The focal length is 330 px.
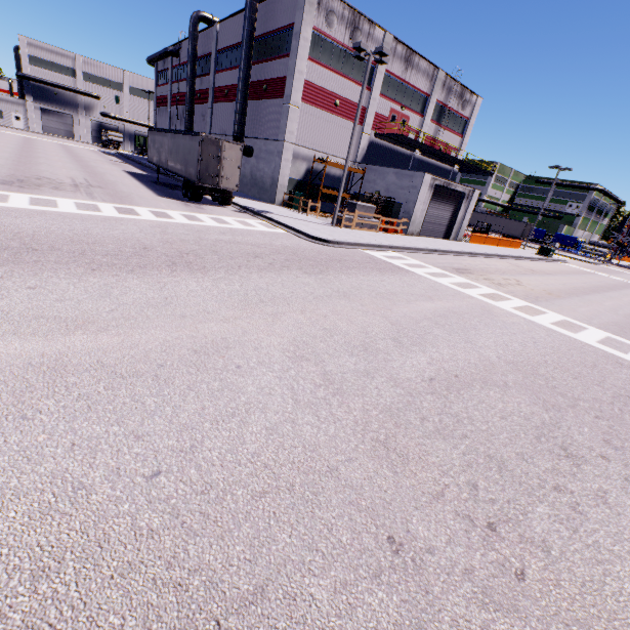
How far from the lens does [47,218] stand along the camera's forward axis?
35.2ft

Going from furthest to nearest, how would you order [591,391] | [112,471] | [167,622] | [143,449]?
1. [591,391]
2. [143,449]
3. [112,471]
4. [167,622]

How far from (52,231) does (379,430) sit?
10781mm

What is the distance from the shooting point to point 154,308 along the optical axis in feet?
21.1

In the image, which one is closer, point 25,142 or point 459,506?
point 459,506

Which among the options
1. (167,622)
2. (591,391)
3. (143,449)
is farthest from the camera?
(591,391)

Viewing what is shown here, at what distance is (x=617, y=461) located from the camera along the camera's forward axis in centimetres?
492

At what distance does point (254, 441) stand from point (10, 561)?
2125 millimetres

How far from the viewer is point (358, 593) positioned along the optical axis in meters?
2.59

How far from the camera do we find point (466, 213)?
3125 centimetres

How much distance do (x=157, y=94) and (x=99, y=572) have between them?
216 ft

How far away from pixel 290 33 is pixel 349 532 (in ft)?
105

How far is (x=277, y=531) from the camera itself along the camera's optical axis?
9.58 feet

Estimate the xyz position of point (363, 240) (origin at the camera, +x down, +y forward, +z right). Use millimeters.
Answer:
(-4412, 19510, 2861)

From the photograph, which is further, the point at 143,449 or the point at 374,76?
the point at 374,76

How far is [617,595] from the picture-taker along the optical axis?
300 cm

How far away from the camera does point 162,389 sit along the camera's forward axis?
4.33 metres

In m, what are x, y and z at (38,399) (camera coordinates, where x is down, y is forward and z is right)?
(0.97, 3.77, -3.18)

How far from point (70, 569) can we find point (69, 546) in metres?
0.18

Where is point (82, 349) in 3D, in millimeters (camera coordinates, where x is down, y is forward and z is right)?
(512, 4771, -3377)

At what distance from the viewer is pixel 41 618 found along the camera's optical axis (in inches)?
82.7

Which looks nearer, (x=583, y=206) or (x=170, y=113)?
(x=170, y=113)

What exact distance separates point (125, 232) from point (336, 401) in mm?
10120
